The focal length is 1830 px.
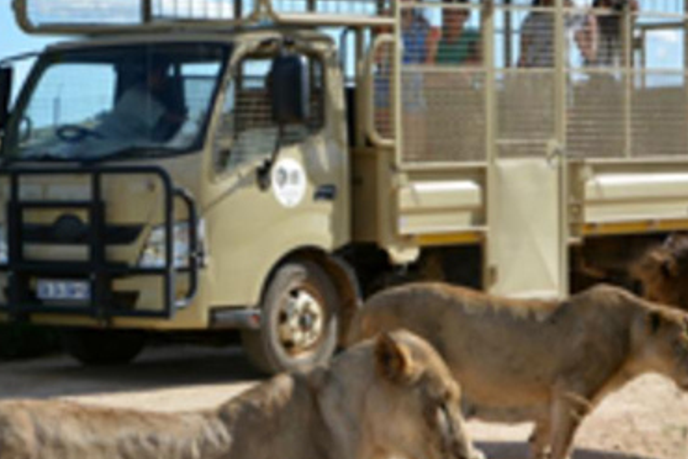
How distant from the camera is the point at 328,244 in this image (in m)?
13.1

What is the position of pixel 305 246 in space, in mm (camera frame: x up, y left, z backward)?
(-118, 270, -12958)

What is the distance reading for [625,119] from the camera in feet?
49.5

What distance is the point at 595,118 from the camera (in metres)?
14.9

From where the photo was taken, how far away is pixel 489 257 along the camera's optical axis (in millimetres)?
13952

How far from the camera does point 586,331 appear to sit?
968 centimetres

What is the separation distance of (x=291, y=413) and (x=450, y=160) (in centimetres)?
852

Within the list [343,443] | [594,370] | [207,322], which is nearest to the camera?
[343,443]

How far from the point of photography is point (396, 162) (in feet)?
43.4

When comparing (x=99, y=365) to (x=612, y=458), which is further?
(x=99, y=365)

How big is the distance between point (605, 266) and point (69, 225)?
17.4ft

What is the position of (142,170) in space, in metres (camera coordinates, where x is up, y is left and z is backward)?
(0.39, 1.31, -11.88)

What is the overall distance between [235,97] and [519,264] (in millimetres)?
2961

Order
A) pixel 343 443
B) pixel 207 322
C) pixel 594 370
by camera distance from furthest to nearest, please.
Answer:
pixel 207 322
pixel 594 370
pixel 343 443

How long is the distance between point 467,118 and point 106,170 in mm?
3049

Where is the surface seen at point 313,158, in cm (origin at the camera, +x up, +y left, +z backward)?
(50, 22, -1293)

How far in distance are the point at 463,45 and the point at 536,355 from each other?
4.56 metres

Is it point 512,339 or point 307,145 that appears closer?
point 512,339

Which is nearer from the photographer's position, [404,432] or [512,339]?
[404,432]

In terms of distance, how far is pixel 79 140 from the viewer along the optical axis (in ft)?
42.2

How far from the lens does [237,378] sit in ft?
43.3

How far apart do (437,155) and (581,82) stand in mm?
1776

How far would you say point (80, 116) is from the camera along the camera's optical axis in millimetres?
12978
